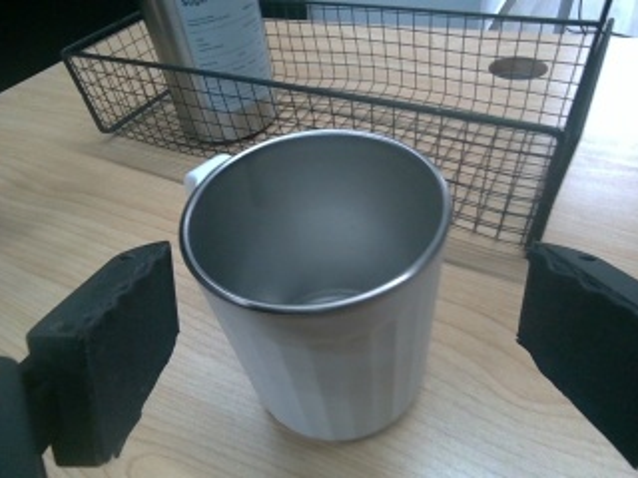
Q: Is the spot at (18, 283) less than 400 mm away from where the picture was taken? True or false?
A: true
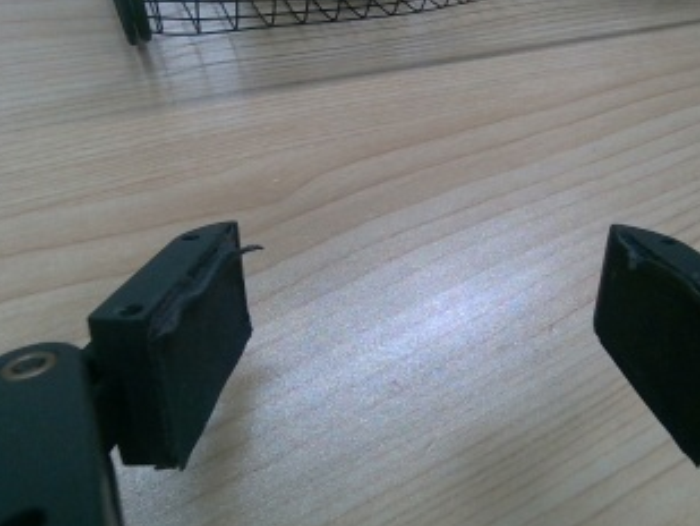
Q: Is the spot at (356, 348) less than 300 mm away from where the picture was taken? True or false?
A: true
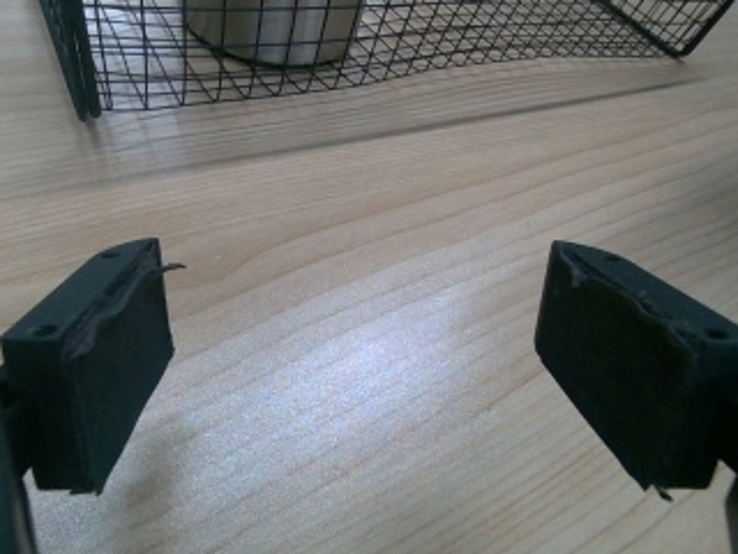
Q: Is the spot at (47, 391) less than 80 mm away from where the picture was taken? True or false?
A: true
